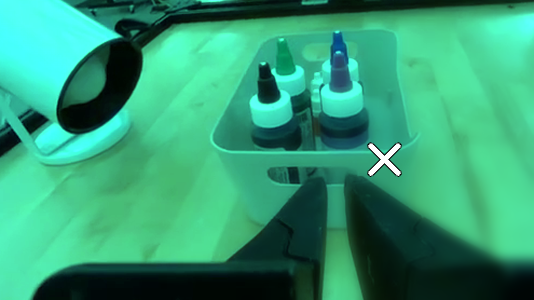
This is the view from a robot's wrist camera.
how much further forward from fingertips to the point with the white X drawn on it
Still 9.3 centimetres.
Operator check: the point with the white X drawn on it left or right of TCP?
Looks like right.
